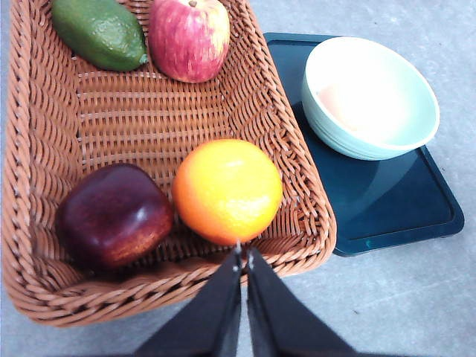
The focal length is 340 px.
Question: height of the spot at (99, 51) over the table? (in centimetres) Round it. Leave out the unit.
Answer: 4

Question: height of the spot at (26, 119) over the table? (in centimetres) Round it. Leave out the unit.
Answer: 6

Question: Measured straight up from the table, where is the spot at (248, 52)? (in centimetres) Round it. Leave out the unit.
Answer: 5

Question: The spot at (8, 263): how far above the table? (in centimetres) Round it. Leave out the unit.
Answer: 6

